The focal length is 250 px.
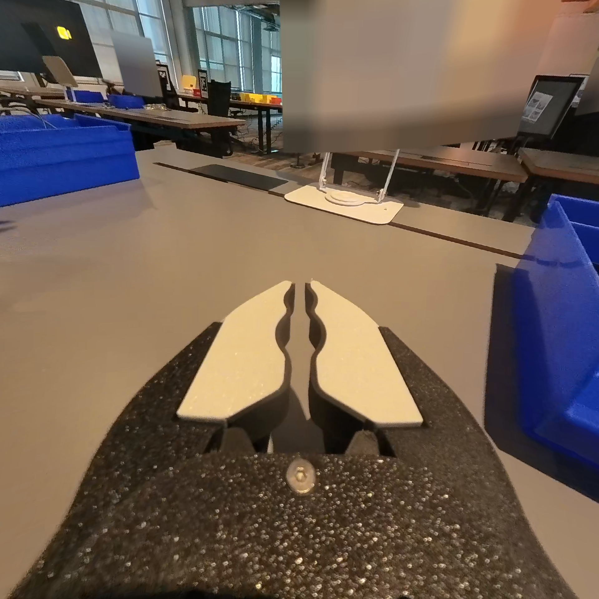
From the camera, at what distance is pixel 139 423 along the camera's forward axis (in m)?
0.061

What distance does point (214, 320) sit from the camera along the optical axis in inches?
9.76

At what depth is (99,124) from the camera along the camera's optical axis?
1.842 ft

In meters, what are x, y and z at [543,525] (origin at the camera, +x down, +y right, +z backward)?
(0.127, 0.137, -0.141)

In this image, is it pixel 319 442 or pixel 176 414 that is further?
pixel 319 442

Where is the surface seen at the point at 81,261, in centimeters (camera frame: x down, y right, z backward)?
(-4.7, -26.9, -31.0)

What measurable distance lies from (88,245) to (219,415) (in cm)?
39.8

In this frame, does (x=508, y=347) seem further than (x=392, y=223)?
No

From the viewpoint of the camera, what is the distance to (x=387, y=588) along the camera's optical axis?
0.120 feet

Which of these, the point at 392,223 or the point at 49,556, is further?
the point at 392,223

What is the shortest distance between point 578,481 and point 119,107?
13.061ft

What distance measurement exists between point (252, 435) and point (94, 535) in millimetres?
36

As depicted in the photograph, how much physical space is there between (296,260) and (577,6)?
27.473ft

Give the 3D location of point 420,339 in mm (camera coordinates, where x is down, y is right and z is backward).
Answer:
(39, 118, -246)

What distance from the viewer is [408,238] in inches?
16.61

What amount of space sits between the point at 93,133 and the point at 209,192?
8.54 inches

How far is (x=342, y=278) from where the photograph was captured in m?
0.318

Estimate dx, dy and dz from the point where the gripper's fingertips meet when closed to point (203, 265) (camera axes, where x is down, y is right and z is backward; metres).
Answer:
(-0.032, -0.122, -0.177)

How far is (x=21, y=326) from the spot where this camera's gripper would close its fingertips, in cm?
26.6

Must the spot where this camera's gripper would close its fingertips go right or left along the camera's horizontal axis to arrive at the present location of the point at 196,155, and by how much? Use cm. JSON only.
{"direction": "left", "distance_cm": 32.4}

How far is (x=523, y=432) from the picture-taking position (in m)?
0.179

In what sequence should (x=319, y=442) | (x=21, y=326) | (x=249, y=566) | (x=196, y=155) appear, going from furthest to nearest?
1. (x=196, y=155)
2. (x=21, y=326)
3. (x=319, y=442)
4. (x=249, y=566)

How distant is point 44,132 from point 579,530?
2.475 feet

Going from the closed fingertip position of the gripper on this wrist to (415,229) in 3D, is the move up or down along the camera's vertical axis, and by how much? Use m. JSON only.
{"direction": "up", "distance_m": 0.116}

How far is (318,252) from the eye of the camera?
1.195ft

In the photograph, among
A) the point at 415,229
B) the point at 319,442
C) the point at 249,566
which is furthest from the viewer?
the point at 415,229

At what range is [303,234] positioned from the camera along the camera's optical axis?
410mm
